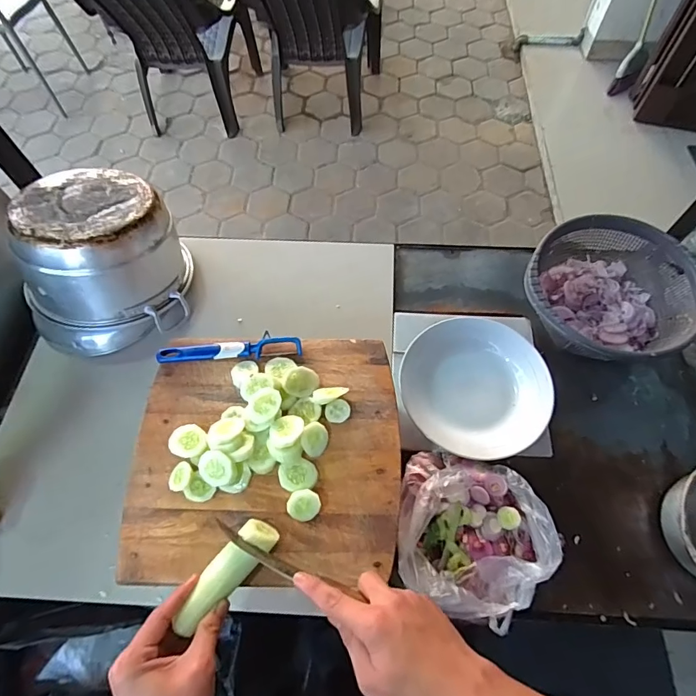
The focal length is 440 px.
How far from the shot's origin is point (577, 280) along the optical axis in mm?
735

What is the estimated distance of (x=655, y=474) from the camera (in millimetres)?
634

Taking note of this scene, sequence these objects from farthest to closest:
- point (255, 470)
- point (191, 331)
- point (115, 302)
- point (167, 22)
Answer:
point (167, 22), point (191, 331), point (115, 302), point (255, 470)

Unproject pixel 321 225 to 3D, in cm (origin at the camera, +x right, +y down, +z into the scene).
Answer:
(-11.8, -57.6, 204.8)

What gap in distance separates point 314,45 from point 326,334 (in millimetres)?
1885

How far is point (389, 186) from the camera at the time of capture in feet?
6.993

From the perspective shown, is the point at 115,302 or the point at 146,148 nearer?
the point at 115,302

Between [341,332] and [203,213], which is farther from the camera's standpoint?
[203,213]

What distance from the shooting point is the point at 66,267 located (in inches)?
25.15

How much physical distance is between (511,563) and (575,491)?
18.0cm

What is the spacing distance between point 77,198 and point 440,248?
604 mm

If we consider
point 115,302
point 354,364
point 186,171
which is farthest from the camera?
point 186,171

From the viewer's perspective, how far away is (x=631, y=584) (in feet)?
1.892

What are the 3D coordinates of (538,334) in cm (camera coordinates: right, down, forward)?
(32.0, -2.4, 72.8)

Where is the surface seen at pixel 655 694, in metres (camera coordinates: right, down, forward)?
(0.824, 0.922, 1.190)

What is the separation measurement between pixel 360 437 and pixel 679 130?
2660 mm

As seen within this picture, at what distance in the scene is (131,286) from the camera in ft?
2.244

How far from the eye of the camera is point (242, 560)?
0.430 metres

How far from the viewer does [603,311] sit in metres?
0.716

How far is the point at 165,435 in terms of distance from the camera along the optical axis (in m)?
0.529

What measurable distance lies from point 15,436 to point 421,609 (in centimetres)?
65.8

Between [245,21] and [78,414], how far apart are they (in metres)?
2.428

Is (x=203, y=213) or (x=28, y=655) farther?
(x=203, y=213)
